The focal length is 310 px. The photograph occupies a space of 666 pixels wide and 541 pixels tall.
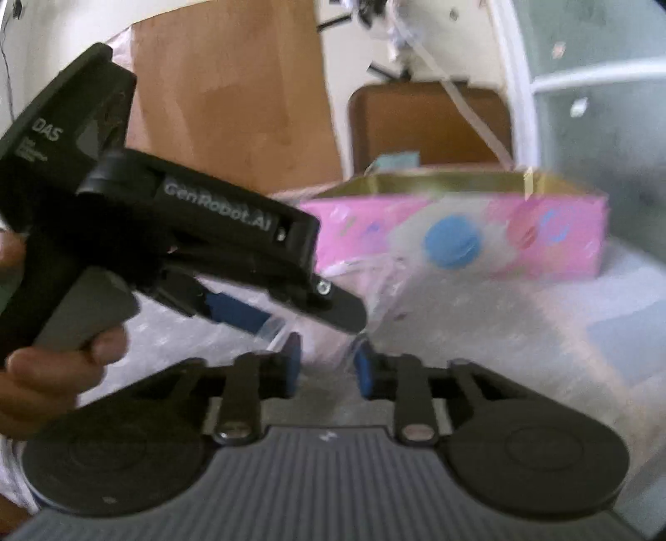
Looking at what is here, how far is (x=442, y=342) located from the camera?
7.55 inches

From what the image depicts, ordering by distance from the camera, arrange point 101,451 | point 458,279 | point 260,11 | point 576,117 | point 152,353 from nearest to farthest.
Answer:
point 101,451 → point 152,353 → point 458,279 → point 576,117 → point 260,11

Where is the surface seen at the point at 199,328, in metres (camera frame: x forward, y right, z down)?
(0.241, -0.108, 0.050)

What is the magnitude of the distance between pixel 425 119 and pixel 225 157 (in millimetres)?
429

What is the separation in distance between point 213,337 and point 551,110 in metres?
0.682

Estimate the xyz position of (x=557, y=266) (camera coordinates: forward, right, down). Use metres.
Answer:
(0.242, 0.221, -0.001)

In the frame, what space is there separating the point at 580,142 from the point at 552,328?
45.2 cm

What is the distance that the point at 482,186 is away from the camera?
1.664 feet

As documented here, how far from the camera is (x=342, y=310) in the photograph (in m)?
0.142

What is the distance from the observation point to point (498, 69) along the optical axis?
0.546m

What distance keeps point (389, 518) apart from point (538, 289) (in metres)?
0.254

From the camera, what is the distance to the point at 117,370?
19.2 centimetres

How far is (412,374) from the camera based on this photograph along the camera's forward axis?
0.083 meters

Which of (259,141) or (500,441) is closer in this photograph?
(500,441)

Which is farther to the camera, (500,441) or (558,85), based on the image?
(558,85)

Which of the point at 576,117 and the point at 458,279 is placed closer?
the point at 458,279

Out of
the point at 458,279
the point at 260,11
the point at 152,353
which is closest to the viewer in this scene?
the point at 152,353

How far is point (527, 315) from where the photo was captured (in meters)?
0.196

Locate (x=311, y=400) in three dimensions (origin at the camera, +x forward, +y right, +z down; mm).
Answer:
(159, -9, 72)

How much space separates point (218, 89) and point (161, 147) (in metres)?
0.185

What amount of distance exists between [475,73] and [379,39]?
23.4 centimetres

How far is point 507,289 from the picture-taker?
0.763ft

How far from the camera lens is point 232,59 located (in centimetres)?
52.3
